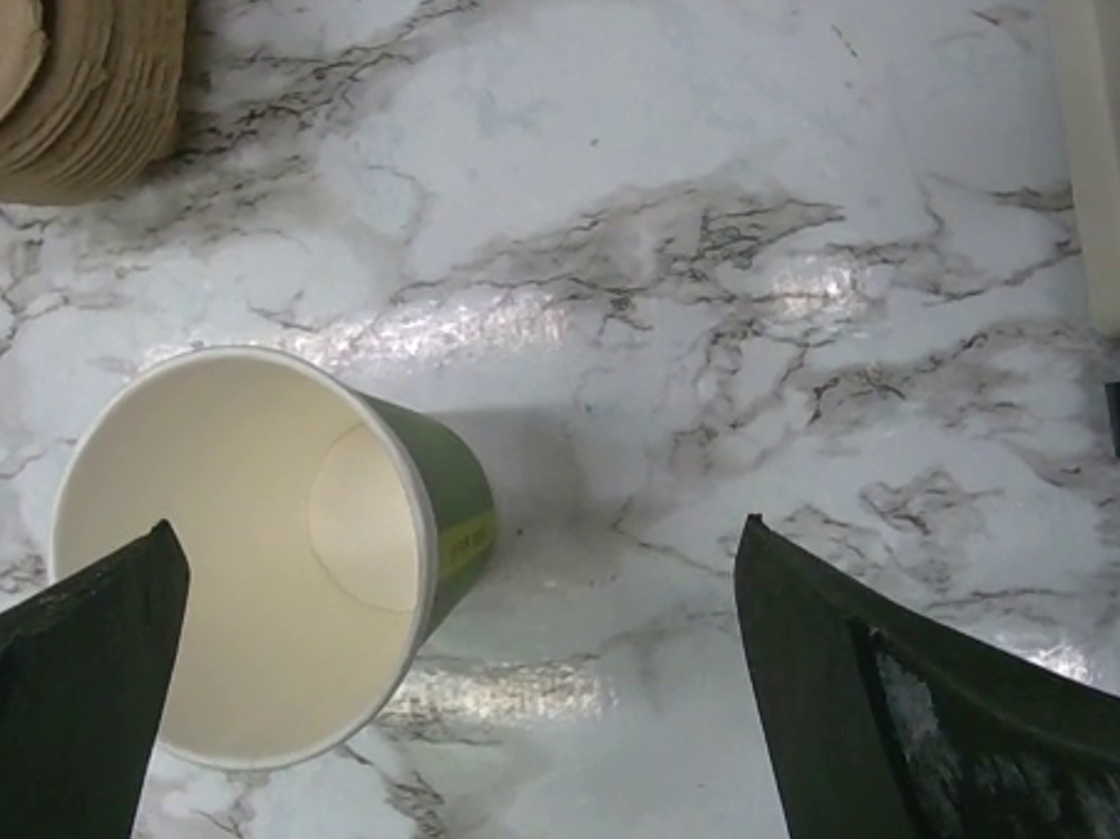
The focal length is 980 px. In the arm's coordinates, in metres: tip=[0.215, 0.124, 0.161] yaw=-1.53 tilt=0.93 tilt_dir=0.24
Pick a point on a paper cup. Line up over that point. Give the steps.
Paper cup: at (331, 515)
Spot straight below the gripper: (605, 510)
Gap right in the image: about -0.088 m
Gap up in the image: about 0.000 m
Image right, in the arm's axes = (cos(yaw), sin(yaw)) = (cos(-1.53), sin(-1.53)) = (0.041, -0.999)
Image up, in the arm's axes = (-sin(yaw), cos(yaw)) = (0.999, 0.041)
Move = gap right * image right + gap up * image up = -0.088 * (0.041, -0.999) + 0.000 * (0.999, 0.041) = (-0.004, 0.088) m
Goal = tip + move = (0.215, 0.124) + (-0.004, 0.088) = (0.211, 0.212) m
Distance to move = sqrt((-0.004)^2 + 0.088^2) = 0.088 m
Already lined up (within 0.02 m)? 0.088 >= 0.02, so no
